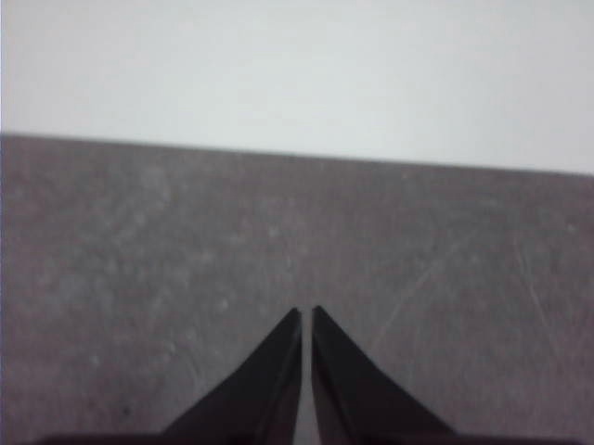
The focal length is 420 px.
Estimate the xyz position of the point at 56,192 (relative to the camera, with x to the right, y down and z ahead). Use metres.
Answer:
(-0.313, -0.037, 0.531)

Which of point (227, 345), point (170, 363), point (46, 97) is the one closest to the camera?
point (170, 363)

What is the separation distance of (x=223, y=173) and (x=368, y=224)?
0.238m

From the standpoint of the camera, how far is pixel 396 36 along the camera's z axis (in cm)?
61.5

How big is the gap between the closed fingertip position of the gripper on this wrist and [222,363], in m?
0.210

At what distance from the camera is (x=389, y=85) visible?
2.135 feet

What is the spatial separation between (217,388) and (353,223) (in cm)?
44.0

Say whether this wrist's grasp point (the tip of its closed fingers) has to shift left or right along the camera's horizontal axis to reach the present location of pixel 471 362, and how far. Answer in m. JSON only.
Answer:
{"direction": "right", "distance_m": 0.130}

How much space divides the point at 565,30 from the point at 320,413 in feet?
2.293

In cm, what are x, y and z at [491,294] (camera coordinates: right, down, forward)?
(18.1, 7.1, 40.7)

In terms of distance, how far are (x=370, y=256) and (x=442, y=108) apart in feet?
1.111

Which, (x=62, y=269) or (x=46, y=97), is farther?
(x=46, y=97)

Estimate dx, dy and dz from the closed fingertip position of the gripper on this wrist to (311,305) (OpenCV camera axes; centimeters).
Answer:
(0.5, 4.6, 25.0)

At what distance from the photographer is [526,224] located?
54.2cm

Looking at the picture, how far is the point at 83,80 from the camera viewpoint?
0.666 m

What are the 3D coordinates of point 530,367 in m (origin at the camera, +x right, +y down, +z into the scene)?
(0.176, 0.115, 0.329)

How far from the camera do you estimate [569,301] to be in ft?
1.329

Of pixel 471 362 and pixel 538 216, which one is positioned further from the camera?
pixel 538 216

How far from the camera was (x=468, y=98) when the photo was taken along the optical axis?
65.7cm

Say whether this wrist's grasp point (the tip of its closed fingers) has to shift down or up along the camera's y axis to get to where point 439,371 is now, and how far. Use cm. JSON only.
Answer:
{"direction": "down", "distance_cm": 8.4}

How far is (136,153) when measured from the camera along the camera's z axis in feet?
2.198

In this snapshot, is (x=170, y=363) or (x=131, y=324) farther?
(x=131, y=324)

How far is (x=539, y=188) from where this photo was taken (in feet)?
2.145

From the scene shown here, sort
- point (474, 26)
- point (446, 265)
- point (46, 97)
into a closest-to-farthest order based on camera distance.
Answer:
1. point (446, 265)
2. point (474, 26)
3. point (46, 97)

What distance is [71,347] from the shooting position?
31.3cm

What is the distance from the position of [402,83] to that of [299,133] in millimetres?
180

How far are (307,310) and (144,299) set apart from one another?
0.142 m
